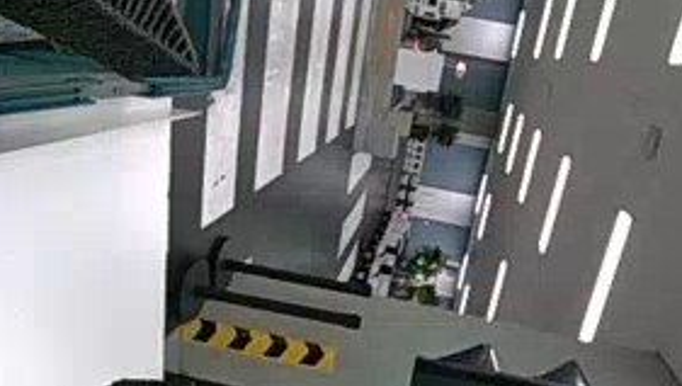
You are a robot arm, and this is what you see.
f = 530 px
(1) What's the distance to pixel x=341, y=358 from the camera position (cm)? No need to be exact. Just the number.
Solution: 270
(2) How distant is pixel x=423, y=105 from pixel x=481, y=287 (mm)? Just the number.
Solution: 6765
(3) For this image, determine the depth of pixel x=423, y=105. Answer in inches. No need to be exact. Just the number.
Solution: 616
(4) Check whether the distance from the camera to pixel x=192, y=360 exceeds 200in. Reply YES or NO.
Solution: NO
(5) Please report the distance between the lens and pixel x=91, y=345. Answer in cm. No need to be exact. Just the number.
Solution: 63
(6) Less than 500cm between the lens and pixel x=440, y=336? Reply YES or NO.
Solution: YES
